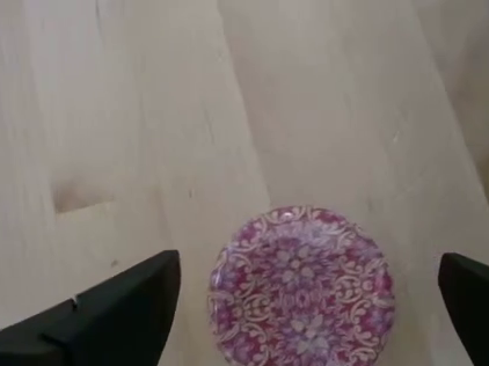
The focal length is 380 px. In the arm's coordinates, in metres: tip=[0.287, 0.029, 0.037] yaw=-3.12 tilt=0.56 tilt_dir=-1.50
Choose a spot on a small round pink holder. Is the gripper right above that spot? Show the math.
Small round pink holder: at (303, 302)
Spot straight below the gripper: (312, 270)
Error right in the image ≈ -0.003 m
Error up in the image ≈ -0.011 m
Image right, in the arm's axes = (cos(yaw), sin(yaw)) = (cos(-3.12), sin(-3.12)) = (-1.000, -0.022)
Image up, in the arm's axes = (-sin(yaw), cos(yaw)) = (0.022, -1.000)
Move = error right × image right + error up × image up = -0.003 × (-1.000, -0.022) + (-0.011) × (0.022, -1.000) = (0.003, 0.011) m
Goal = tip + move = (0.287, 0.029) + (0.003, 0.011) = (0.290, 0.040) m
Distance to move = √(0.003² + 0.011²) = 0.011 m
Lined up (within 0.02 m)? 0.011 < 0.02, so yes
